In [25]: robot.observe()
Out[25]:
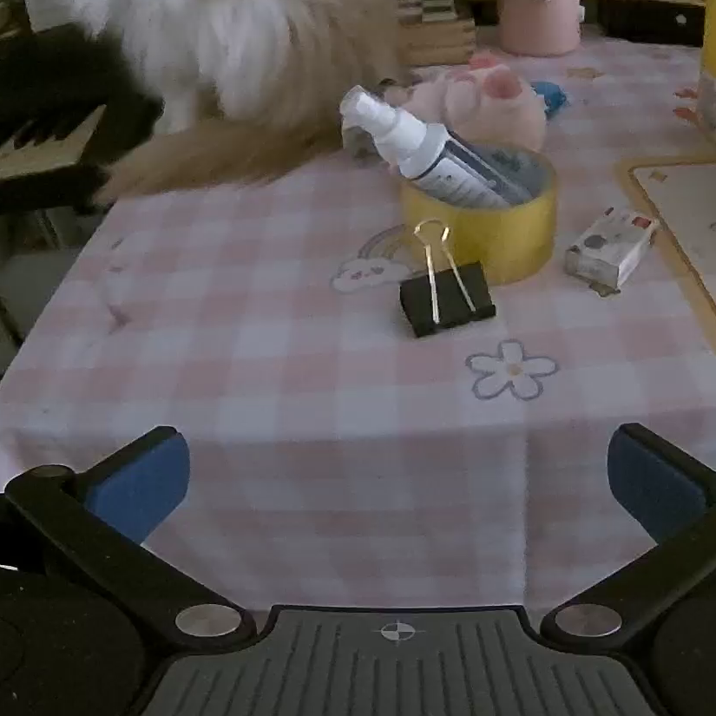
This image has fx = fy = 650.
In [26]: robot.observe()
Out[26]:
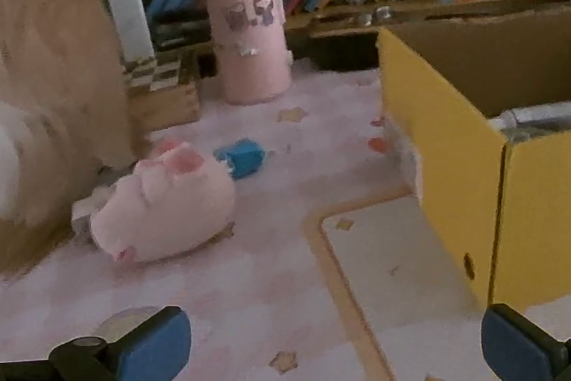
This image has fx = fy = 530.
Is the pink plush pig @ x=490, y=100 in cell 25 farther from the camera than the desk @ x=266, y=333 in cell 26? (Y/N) Y
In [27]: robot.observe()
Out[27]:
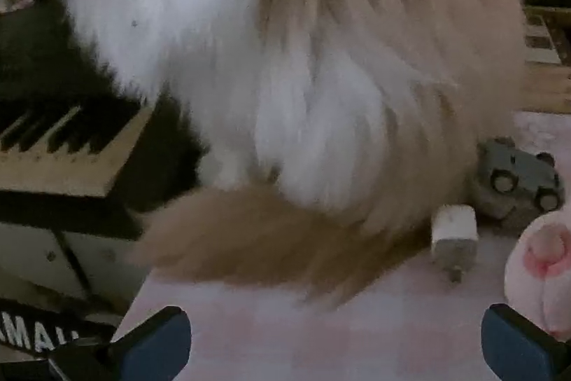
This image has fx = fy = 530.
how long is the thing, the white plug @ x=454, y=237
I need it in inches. Approximately 1.7 in
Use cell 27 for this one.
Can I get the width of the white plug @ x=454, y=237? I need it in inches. Approximately 1.0 in
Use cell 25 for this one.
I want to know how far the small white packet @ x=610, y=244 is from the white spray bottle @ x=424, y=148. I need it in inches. Approximately 4.2 in
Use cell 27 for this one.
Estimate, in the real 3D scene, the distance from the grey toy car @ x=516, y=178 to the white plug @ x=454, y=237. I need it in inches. Approximately 2.0 in
